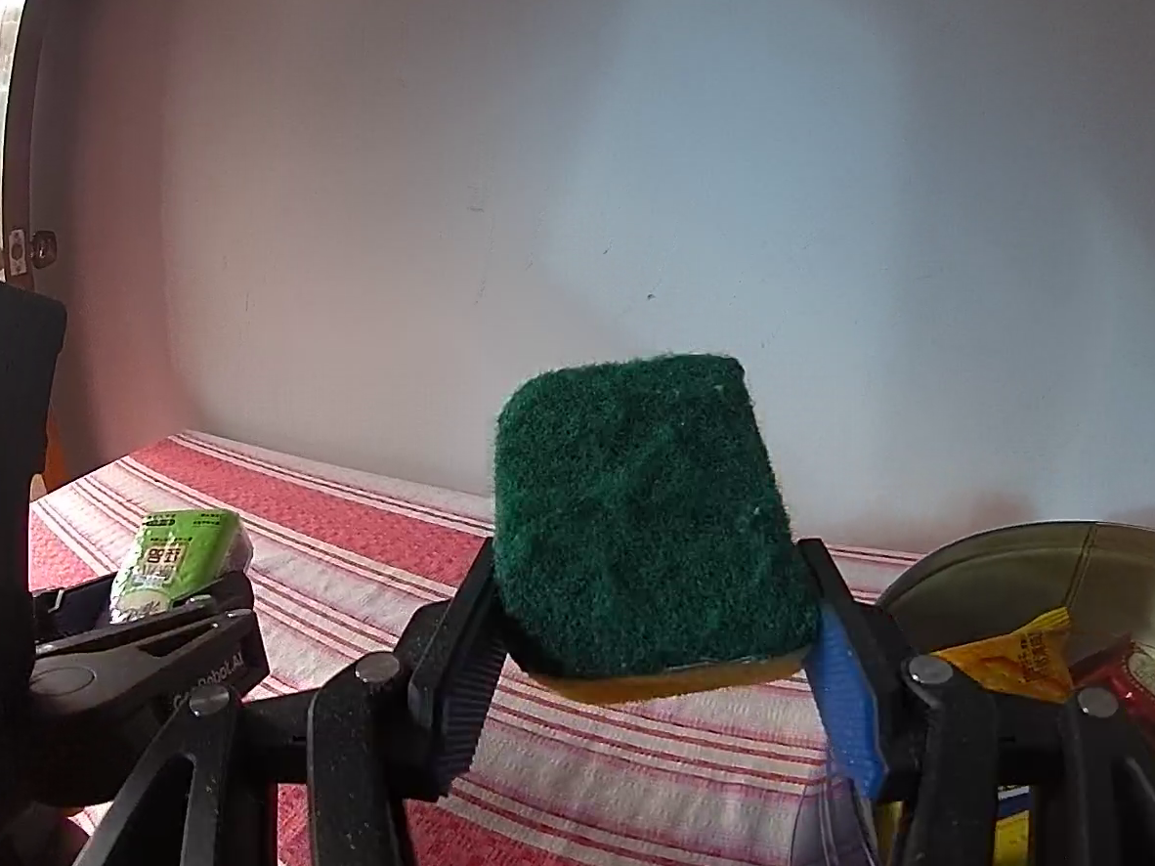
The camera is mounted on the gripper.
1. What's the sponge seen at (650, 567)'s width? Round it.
Close to 5 centimetres.
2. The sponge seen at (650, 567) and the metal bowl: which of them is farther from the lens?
The metal bowl, by depth.
